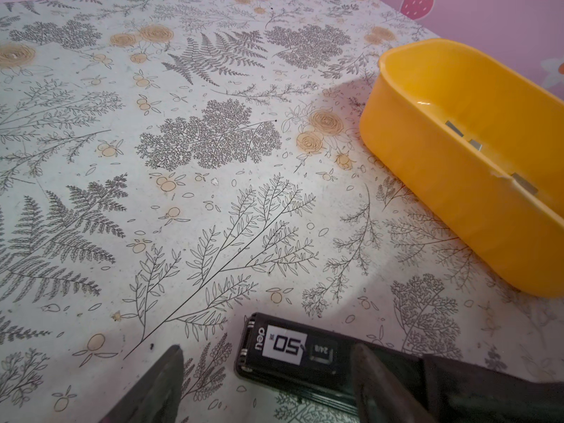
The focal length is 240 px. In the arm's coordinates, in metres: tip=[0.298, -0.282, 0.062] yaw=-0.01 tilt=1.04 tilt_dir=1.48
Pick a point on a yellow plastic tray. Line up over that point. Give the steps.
Yellow plastic tray: pixel (543, 237)
Going straight down, the gripper lands at: (262, 362)
Error right in the image ≈ 0.179 m
Error up in the image ≈ 0.064 m
Image right, in the arm's axes = (cos(yaw), sin(yaw)) = (cos(-0.01), sin(-0.01)) = (1.000, -0.010)
Image up, in the arm's axes = (-sin(yaw), cos(yaw)) = (0.010, 1.000)
Move = error right × image right + error up × image up = 0.179 × (1.000, -0.010) + 0.064 × (0.010, 1.000) = (0.180, 0.062) m
Target = tip + move = (0.298, -0.282) + (0.180, 0.062) = (0.478, -0.220) m
Length of the move = √(0.180² + 0.062²) = 0.190 m
Lined up to begin with (within 0.02 m)? 0.190 ≥ 0.02, so no
